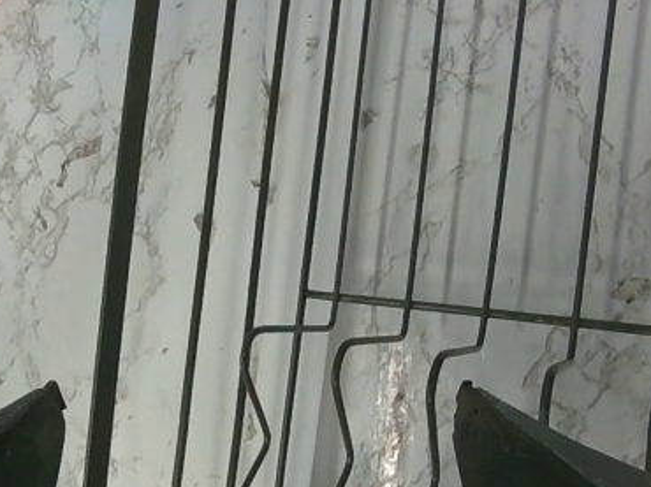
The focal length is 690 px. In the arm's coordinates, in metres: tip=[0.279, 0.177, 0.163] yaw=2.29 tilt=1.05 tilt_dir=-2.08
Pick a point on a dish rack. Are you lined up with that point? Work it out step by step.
Dish rack: at (630, 324)
Spot straight below the gripper: (448, 388)
Gap right in the picture ≈ 0.067 m
Gap up in the picture ≈ 0.024 m
Picture right, in the arm's axes = (cos(yaw), sin(yaw)) = (cos(2.29), sin(2.29)) = (-0.659, 0.752)
Picture up, in the arm's axes = (-sin(yaw), cos(yaw)) = (-0.752, -0.659)
Move = gap right × picture right + gap up × picture up = 0.067 × (-0.659, 0.752) + 0.024 × (-0.752, -0.659) = (-0.062, 0.035) m
Goal = tip + move = (0.279, 0.177) + (-0.062, 0.035) = (0.217, 0.212) m
Distance to move = √((-0.062)² + 0.035²) = 0.071 m
Lined up (within 0.02 m)? 0.071 ≥ 0.02, so no
